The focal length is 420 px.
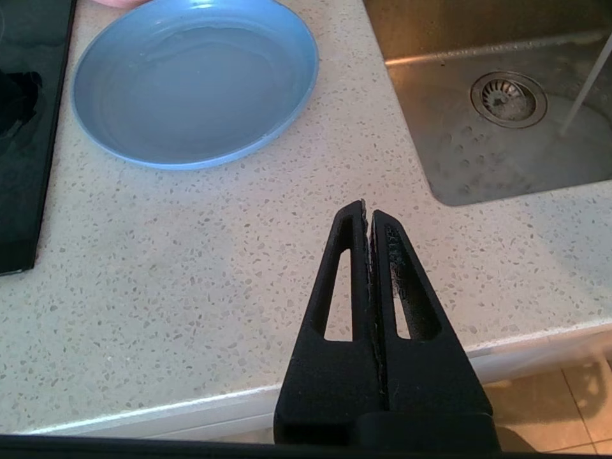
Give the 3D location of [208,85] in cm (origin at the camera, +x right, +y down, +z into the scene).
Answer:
(-8.7, -12.8, 37.1)

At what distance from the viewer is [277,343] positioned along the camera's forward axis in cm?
25.7

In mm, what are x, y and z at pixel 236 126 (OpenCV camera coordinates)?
(-57, -85, 343)

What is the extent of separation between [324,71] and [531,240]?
221mm

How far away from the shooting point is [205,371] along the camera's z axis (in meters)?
0.253

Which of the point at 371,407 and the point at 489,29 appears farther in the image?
the point at 489,29

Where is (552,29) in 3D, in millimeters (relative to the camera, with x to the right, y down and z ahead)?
(397, -323, 644)

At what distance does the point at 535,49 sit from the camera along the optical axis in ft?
2.115

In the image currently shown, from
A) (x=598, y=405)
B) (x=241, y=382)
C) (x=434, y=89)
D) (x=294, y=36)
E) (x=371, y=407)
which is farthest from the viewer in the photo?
(x=598, y=405)

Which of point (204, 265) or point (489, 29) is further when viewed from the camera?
point (489, 29)

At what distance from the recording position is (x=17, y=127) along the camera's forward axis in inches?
14.06

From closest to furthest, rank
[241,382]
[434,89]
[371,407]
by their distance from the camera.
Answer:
1. [371,407]
2. [241,382]
3. [434,89]

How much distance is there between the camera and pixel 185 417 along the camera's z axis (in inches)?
10.18

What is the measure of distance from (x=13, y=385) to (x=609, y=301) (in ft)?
1.241

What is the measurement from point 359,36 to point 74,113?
0.253m

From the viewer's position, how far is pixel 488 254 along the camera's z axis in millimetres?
273

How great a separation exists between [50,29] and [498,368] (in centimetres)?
50.3

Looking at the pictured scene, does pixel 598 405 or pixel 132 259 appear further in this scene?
pixel 598 405

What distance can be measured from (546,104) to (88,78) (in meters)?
0.590

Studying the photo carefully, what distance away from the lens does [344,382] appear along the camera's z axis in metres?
0.076

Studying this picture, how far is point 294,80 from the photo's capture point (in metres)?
0.347

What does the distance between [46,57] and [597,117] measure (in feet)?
2.255

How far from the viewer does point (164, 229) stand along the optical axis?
301mm
